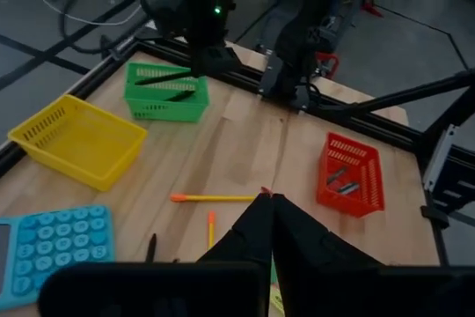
Q1. Suppose a robot labels objects in order along a horizontal pass, and the blue calculator at (19, 246) gets an earlier label than the yellow pencil at (210, 212). Did it start at the right or left?
A1. Left.

Q2. If the blue calculator at (19, 246) were pushed a little toward the right edge of the frame, would it get farther from the centre?
A2. No.

